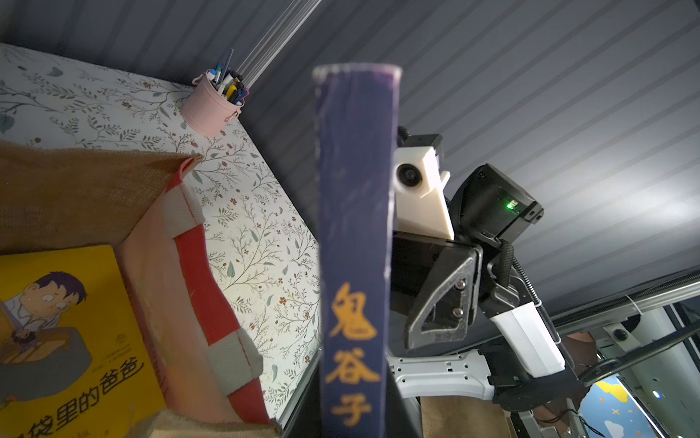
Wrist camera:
Q1. From where this photo was taken, how far away is the yellow picture book seen at (75, 322)?
A1. 24.4 centimeters.

Q2. Taking 30 centimeters as the threshold, is pixel (92, 52) beyond it from the camera? (Y/N)
A2. Y.

Q3. How far from the camera would you say pixel (341, 30) is?
A3. 63.8 centimeters.

Q4. How far is pixel (636, 269) from where the picture was taken?
A4. 56.4 centimeters.

Q5. From this vantage point, how far off is pixel (408, 53)?
A5. 60.3 centimeters.

Q6. Can you tell how far pixel (303, 232) is from the camera?
A6. 75.3 centimeters.

Q7. Checking: how far is pixel (474, 248) from my camera right now?
A7. 18.5 centimeters.

Q8. 90 centimeters: is pixel (418, 68) farther than that from the camera? (Y/N)
A8. N.

